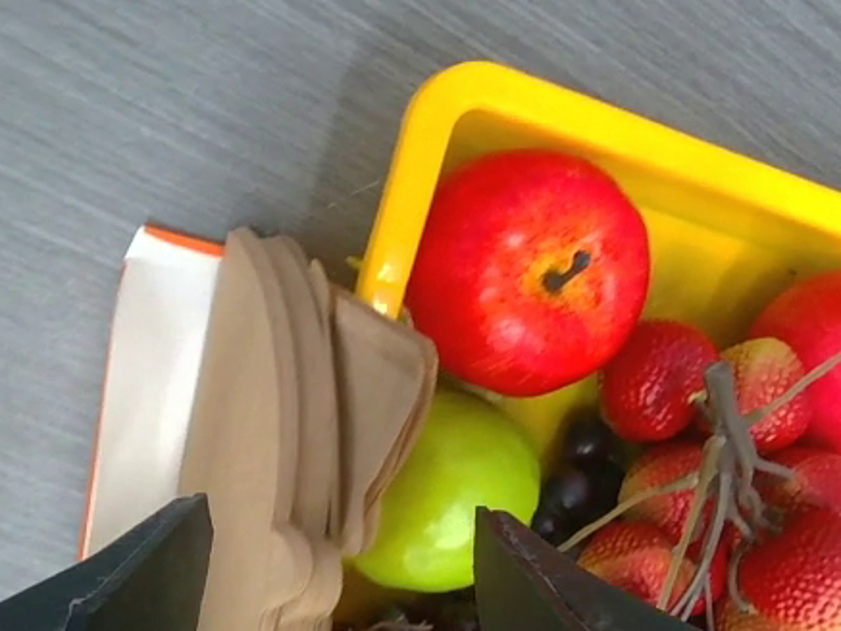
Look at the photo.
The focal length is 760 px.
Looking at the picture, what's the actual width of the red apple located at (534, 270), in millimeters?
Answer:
Approximately 70 millimeters.
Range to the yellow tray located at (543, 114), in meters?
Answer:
0.206 meters from the camera.
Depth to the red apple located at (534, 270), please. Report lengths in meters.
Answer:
The camera is 0.213 meters from the red apple located at (534, 270).
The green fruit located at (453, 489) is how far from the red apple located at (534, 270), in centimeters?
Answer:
I'd say 7.0 centimeters.
